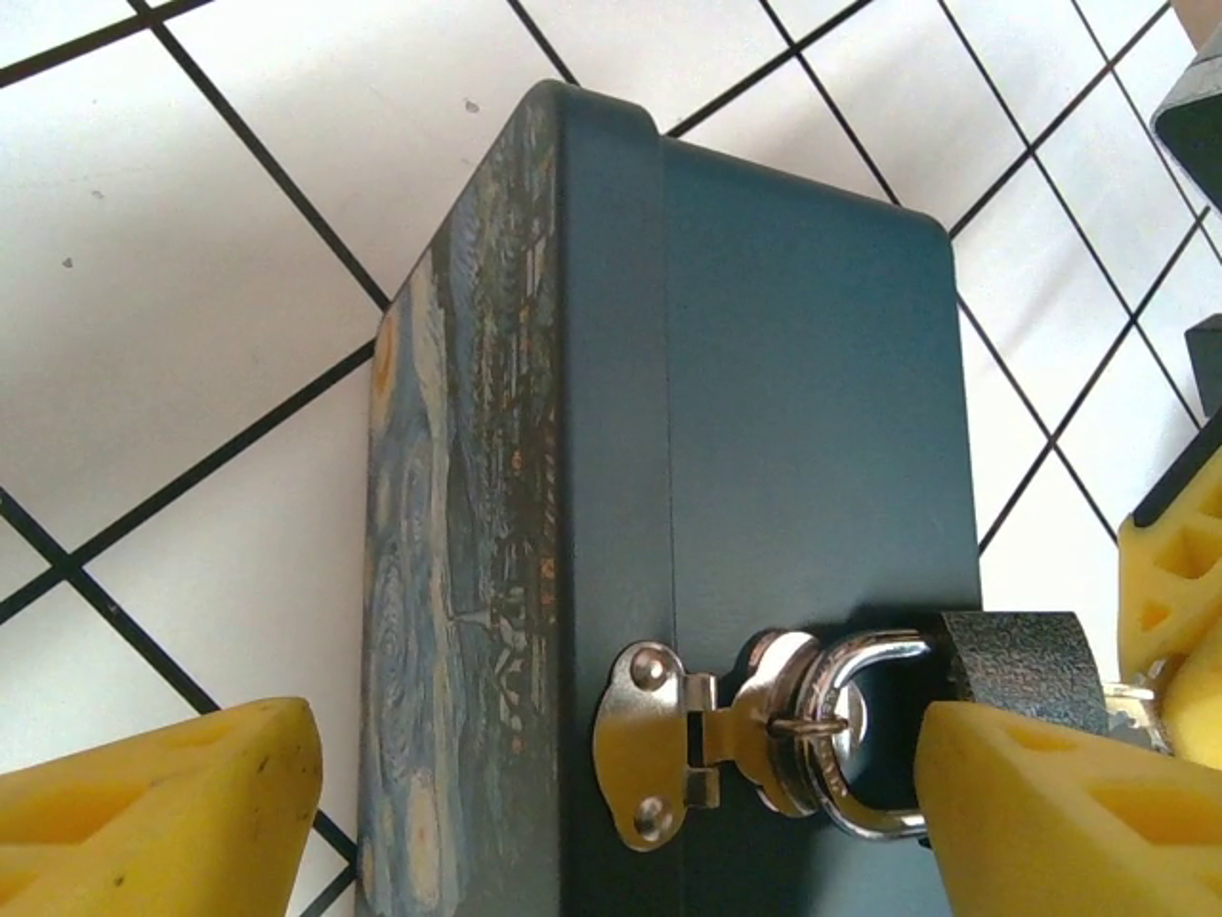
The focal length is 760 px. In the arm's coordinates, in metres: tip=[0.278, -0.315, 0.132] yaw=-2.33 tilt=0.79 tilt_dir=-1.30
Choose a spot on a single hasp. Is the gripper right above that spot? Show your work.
Single hasp: at (659, 746)
Spot straight below the gripper: (618, 738)
Error right in the picture: about 0.000 m
Error up in the picture: about 0.000 m
Picture right, in the arm's axes = (cos(yaw), sin(yaw)) = (cos(-2.33), sin(-2.33)) = (-0.688, -0.725)
Picture up, in the arm's axes = (-sin(yaw), cos(yaw)) = (0.725, -0.688)
Move = error right * picture right + error up * picture up = 0.000 * (-0.688, -0.725) + 0.000 * (0.725, -0.688) = (0.000, 0.000) m
Goal = tip + move = (0.278, -0.315) + (0.000, 0.000) = (0.278, -0.315) m
Distance to move = sqrt(0.000^2 + 0.000^2) = 0.000 m
Lined up (within 0.02 m)? 0.000 < 0.02, so yes
